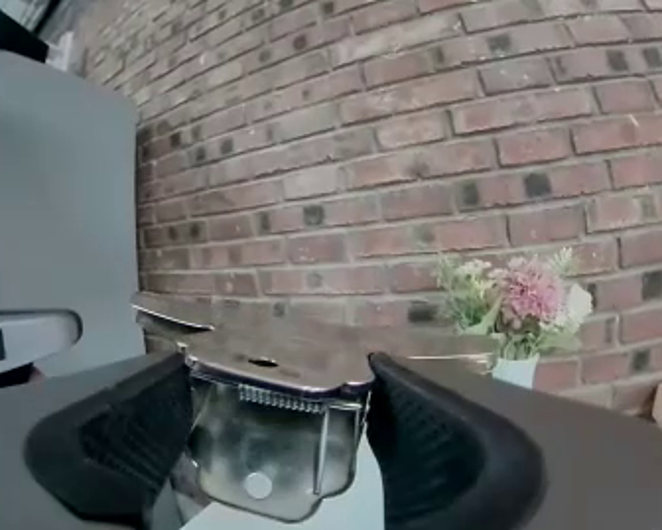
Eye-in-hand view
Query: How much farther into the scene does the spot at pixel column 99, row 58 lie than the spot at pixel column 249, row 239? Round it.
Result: about 15 centimetres
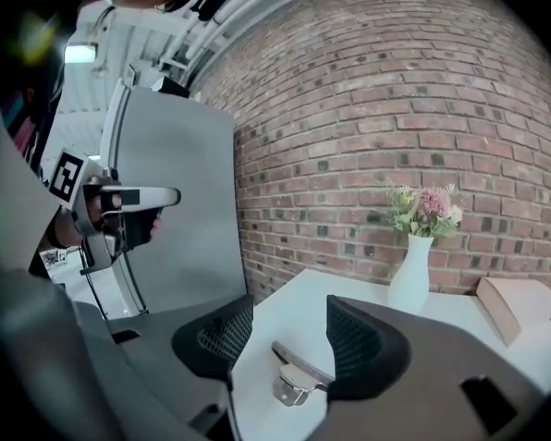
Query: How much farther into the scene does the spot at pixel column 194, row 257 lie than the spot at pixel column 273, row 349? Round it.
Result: about 33 centimetres
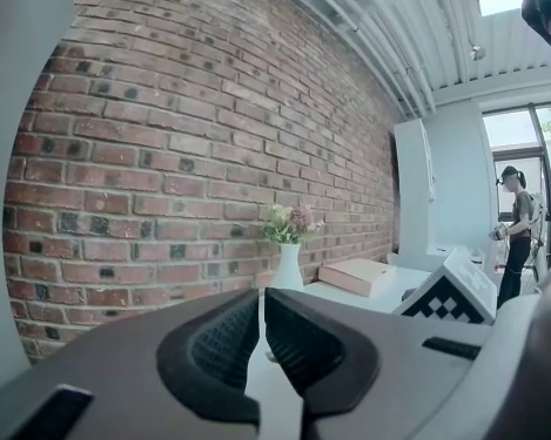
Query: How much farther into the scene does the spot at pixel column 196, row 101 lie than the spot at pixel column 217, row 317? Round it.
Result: about 37 centimetres
